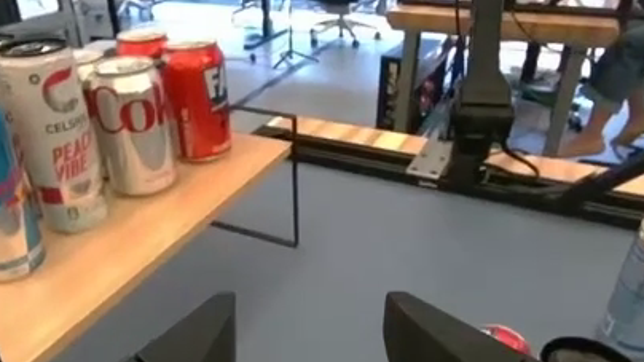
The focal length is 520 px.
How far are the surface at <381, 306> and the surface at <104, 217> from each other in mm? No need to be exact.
Around 288 mm.
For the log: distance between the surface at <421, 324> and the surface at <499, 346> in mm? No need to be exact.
Roughly 13 mm.
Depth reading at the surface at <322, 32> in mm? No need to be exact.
Estimated at 3862 mm.
